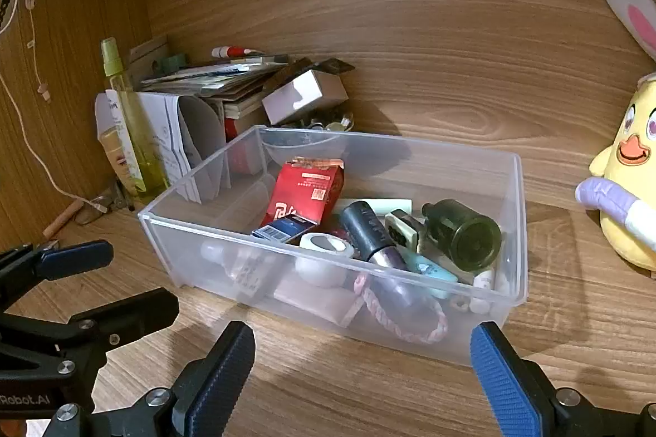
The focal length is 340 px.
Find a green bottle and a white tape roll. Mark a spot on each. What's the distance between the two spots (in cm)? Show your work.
Green bottle: pixel (470, 238), depth ≈ 22.4 cm
White tape roll: pixel (318, 273), depth ≈ 18.2 cm
Gap across the image ≈ 9.8 cm
Depth gap = 22.4 - 18.2 = 4.2 cm
Distance = sqrt(gap across the image^2 + depth gap^2) = sqrt(9.8^2 + 4.2^2) = 10.7 cm
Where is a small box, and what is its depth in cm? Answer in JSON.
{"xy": [315, 89], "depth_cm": 33.1}
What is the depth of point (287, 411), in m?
0.18
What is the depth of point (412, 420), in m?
0.18
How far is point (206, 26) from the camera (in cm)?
39.5
